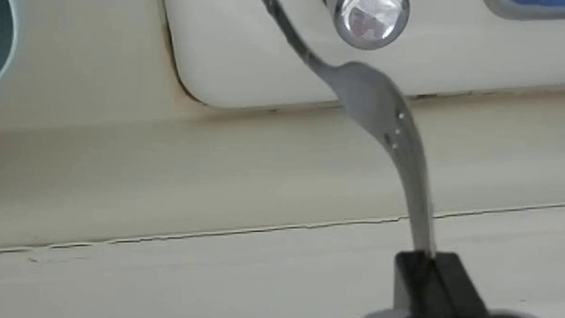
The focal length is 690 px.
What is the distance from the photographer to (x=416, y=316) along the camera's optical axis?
0.424ft

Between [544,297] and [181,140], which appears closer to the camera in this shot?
[544,297]

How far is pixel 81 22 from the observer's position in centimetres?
42.4

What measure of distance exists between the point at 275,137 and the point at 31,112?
158 mm

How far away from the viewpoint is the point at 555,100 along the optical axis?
46.2 cm

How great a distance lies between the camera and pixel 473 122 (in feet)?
1.47

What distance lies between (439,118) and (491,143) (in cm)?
3.8

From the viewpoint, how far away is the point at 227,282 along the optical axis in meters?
0.39

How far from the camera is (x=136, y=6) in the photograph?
16.58 inches

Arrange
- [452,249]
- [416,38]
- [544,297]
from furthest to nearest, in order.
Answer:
1. [416,38]
2. [452,249]
3. [544,297]

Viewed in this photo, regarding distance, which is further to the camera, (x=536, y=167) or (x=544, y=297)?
(x=536, y=167)

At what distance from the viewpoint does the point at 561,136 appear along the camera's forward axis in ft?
1.44

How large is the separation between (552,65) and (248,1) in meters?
0.20

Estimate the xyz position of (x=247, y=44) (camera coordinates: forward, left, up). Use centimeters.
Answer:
(42.5, 2.1, 6.9)

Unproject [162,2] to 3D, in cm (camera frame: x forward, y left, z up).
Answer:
(42.1, 7.1, 9.2)

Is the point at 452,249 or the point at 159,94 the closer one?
the point at 452,249

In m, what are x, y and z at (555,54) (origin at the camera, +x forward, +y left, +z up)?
(0.446, -0.177, 0.067)

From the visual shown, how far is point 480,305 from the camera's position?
13.5cm

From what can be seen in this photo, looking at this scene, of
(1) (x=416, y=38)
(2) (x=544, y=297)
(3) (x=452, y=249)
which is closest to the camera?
(2) (x=544, y=297)

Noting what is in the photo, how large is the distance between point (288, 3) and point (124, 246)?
17.3 cm

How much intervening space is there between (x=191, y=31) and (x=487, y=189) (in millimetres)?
203

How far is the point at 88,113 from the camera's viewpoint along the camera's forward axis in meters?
0.46

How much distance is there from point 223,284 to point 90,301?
0.07 meters
